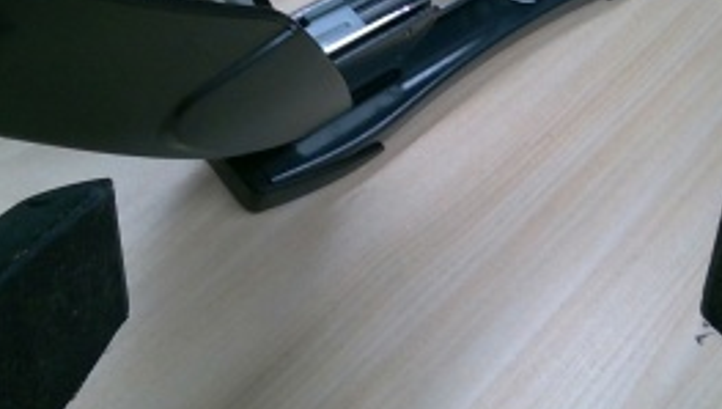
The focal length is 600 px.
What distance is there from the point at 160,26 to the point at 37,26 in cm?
1.9

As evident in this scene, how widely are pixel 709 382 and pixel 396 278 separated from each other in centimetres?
11.1

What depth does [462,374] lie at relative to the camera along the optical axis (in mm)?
184

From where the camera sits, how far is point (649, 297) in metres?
0.20

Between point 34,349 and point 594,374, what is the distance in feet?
0.55

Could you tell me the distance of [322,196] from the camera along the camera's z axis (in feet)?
0.66

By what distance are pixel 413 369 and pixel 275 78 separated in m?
0.10

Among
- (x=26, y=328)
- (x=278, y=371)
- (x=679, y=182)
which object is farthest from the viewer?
(x=679, y=182)

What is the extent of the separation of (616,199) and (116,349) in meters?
0.17

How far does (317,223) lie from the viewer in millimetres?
195

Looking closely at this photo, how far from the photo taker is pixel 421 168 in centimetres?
20.9

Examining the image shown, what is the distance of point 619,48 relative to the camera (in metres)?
0.24

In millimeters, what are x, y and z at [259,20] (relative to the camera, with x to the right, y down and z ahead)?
(-18, -33, 108)

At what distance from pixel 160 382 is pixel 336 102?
93 millimetres

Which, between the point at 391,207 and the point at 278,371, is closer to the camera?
the point at 278,371

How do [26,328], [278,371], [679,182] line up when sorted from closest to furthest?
[26,328] → [278,371] → [679,182]

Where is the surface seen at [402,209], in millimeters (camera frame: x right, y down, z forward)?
(14, 2, 202)

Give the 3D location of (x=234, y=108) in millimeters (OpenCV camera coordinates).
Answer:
(-27, -20, 127)

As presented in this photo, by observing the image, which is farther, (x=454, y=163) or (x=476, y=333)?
(x=454, y=163)

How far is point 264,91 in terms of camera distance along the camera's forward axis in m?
0.13

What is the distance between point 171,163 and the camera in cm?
19.6

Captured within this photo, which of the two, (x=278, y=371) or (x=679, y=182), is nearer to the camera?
(x=278, y=371)

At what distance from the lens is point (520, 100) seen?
0.744 feet
